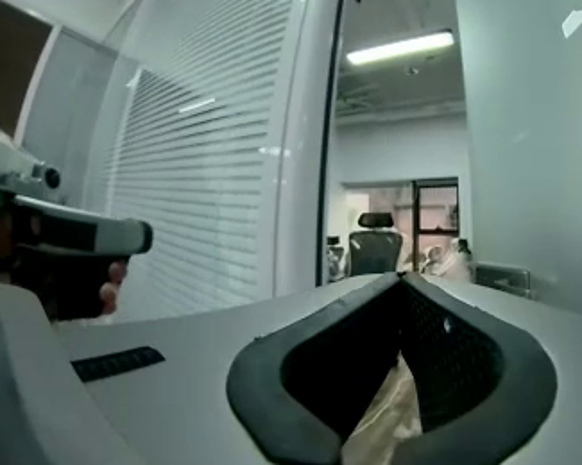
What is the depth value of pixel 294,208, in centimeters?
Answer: 34cm.
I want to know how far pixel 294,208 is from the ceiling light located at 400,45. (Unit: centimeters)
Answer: 264cm.
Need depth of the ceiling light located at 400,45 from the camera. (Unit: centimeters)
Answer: 204cm.
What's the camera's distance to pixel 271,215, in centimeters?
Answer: 37cm.
